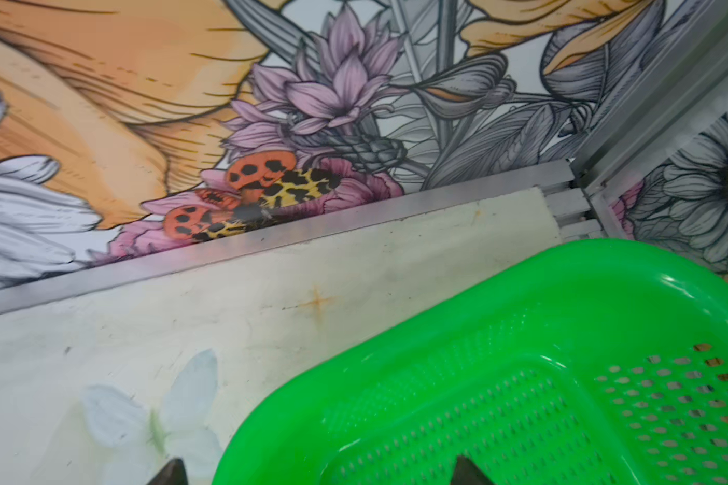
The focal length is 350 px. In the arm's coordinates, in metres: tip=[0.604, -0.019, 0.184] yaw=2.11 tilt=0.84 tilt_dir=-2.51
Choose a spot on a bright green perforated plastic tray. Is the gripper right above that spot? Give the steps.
Bright green perforated plastic tray: pixel (620, 390)
Spot straight below the gripper: (343, 441)
Error right in the picture ≈ 0.173 m
Error up in the picture ≈ 0.030 m
Picture right, in the arm's axes = (cos(yaw), sin(yaw)) = (cos(2.11), sin(2.11)) = (-0.513, 0.858)
Picture up, in the arm's axes = (-sin(yaw), cos(yaw)) = (-0.858, -0.513)
Move = error right × picture right + error up × picture up = 0.173 × (-0.513, 0.858) + 0.030 × (-0.858, -0.513) = (-0.114, 0.133) m
Target = tip + move = (0.604, -0.019) + (-0.114, 0.133) = (0.490, 0.114) m
Length of the move = √((-0.114)² + 0.133²) = 0.175 m
Lined up (within 0.02 m)? 0.175 ≥ 0.02, so no
